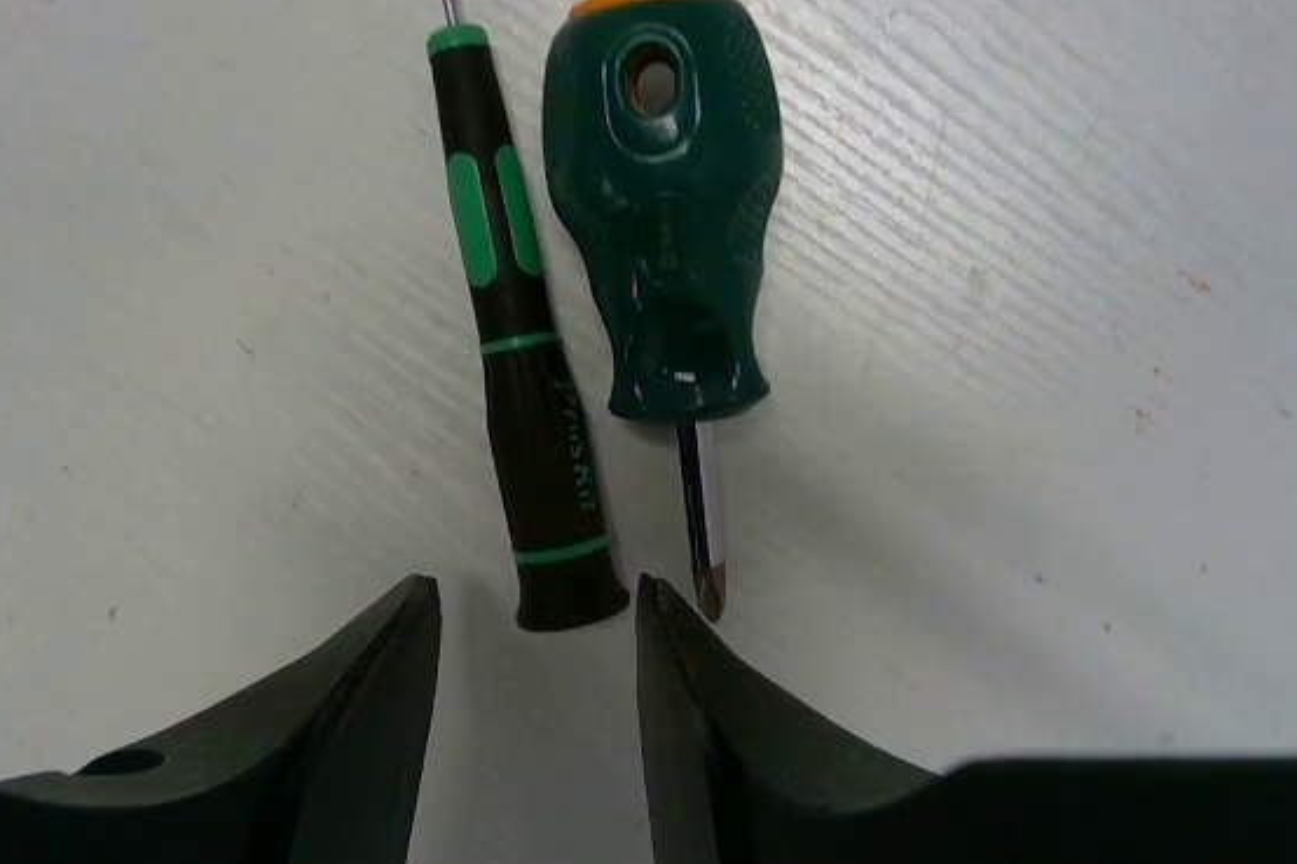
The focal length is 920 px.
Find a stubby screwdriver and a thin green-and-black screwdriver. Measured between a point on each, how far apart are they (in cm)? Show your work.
Stubby screwdriver: at (659, 92), depth ≈ 12.1 cm
Thin green-and-black screwdriver: at (534, 413), depth ≈ 14.9 cm
Offset in the image plane ≈ 4.4 cm
Depth offset = 14.9 - 12.1 = 2.8 cm
Total distance = sqrt(offset in the image plane^2 + depth offset^2) = sqrt(4.4^2 + 2.8^2) = 5.2 cm
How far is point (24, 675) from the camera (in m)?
0.192
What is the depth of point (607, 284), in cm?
13.3
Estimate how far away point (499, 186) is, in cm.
14.5
